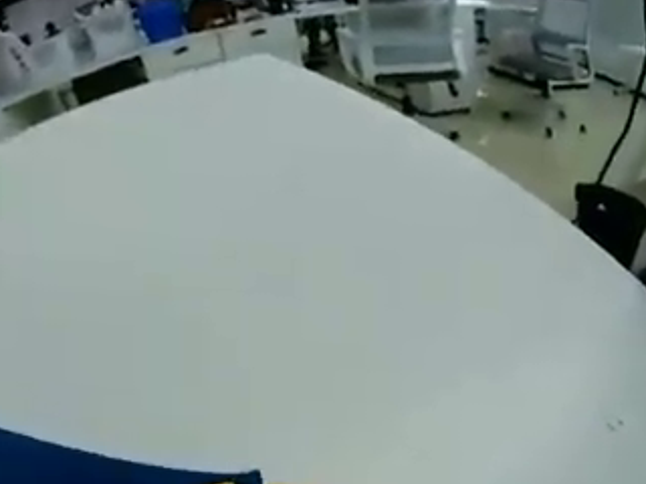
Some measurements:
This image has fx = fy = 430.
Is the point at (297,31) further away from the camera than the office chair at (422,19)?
Yes

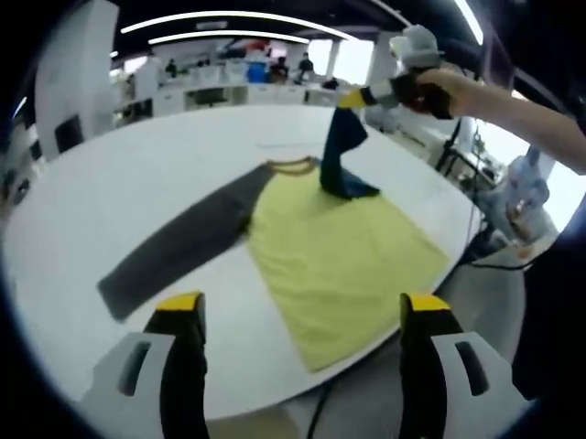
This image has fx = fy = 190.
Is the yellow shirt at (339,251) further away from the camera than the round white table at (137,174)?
No

